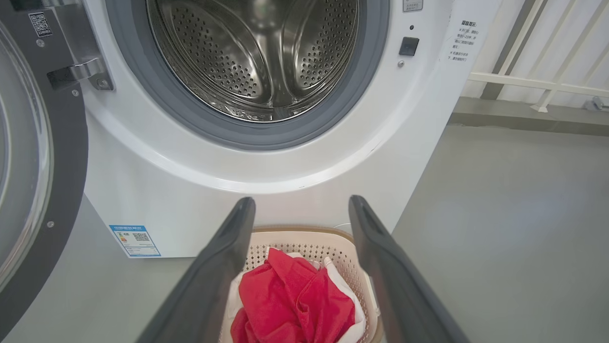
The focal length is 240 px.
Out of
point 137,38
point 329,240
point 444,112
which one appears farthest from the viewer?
point 329,240

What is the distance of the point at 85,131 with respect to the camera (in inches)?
11.35

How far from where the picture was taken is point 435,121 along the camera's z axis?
38.1 centimetres

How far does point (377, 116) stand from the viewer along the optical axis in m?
0.382

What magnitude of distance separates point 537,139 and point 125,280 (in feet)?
5.723

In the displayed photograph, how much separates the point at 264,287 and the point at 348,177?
0.249 meters

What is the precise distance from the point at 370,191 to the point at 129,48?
1.416 ft

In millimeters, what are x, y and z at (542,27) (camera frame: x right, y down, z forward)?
(1212, -731, 1148)

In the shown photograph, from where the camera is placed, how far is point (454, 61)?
324mm

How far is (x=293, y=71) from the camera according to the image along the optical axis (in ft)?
1.189

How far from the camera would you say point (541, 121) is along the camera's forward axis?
1225mm

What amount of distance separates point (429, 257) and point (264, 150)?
1.670 ft

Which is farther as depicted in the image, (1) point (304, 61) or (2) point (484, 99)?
(2) point (484, 99)

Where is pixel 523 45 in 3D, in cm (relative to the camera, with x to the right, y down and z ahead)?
(116.3, -66.9, 121.9)

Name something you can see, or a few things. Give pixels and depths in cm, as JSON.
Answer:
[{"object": "grey gasket", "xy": [262, 135], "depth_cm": 39.1}]

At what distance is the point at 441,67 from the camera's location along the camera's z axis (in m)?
0.326

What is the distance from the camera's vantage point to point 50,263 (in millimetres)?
274

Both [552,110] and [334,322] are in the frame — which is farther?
[552,110]
